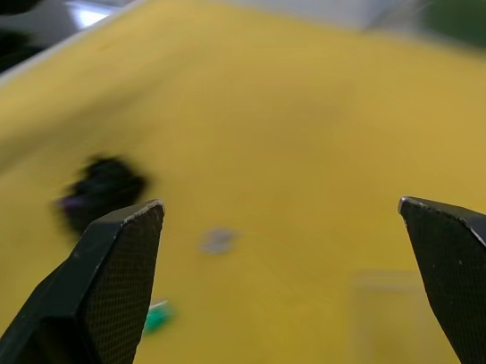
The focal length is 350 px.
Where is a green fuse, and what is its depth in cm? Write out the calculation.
Position in the image: (159, 313)
Edges: (155, 330), (163, 301)
Size in the image = √((163 - 155)² + (330 - 301)²) = 30 px
Physical size ≈ 1.8 cm
Distance = focal length × physical size / size in the image = 350 × 1.8 / 30 = 21.0 cm
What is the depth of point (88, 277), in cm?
6.1
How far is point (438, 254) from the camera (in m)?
0.084
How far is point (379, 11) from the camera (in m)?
0.455
